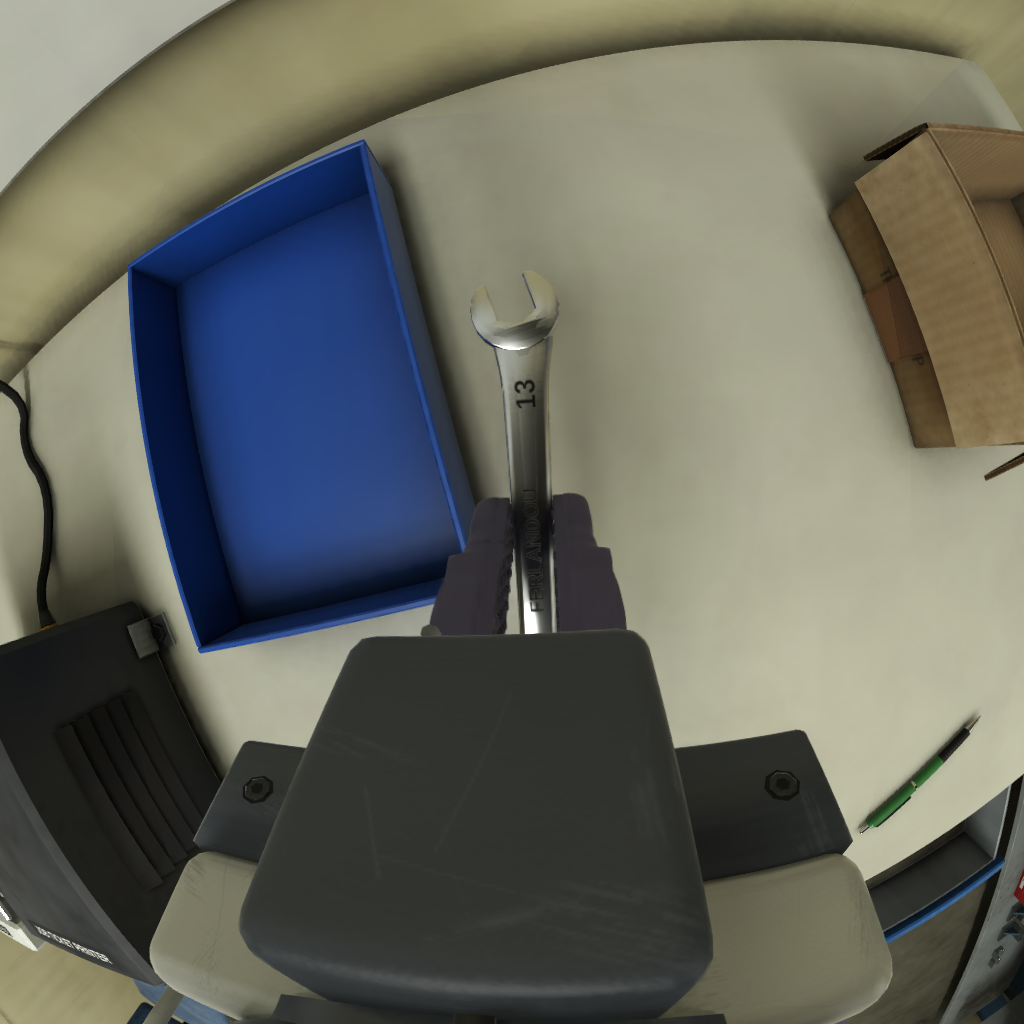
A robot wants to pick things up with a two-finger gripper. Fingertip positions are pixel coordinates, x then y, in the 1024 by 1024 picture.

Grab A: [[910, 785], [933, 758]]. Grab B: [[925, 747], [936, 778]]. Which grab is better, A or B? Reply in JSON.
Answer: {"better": "B", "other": "too_narrow"}

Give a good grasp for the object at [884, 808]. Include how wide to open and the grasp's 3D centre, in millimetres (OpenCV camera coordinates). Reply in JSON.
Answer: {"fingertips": [[916, 755], [924, 789]], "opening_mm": 47, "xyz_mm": [333, 213, 280]}

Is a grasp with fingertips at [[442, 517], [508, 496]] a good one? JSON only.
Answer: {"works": false, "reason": "off_balance"}

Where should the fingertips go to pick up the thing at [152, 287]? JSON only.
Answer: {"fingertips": [[398, 356], [446, 341]]}

